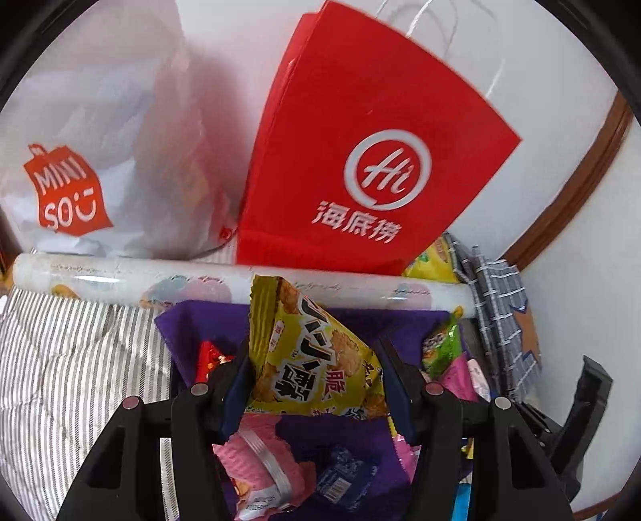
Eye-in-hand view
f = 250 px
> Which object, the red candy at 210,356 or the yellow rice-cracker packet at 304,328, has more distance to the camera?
red candy
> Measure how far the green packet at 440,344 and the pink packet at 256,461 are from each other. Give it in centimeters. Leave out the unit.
22.8
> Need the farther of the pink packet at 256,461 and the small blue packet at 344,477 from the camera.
small blue packet
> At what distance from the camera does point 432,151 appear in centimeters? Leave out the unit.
18.2
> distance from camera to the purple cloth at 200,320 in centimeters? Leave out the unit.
17.9
